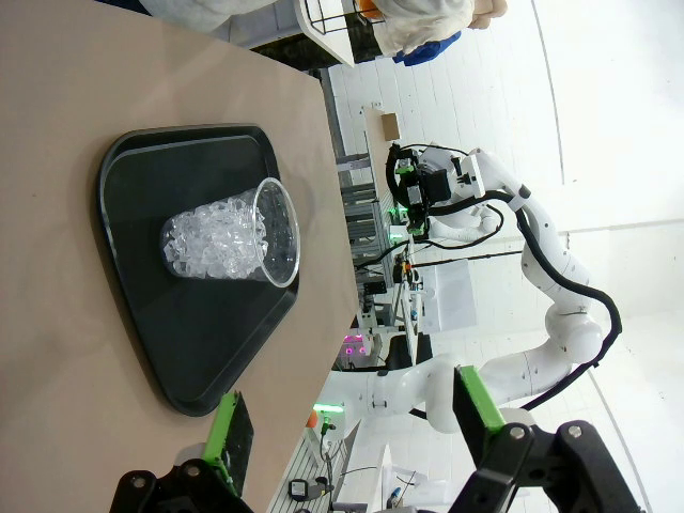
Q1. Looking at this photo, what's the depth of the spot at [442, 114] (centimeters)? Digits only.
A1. 377

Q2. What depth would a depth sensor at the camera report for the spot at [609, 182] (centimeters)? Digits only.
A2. 335

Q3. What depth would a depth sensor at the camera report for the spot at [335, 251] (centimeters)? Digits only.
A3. 85

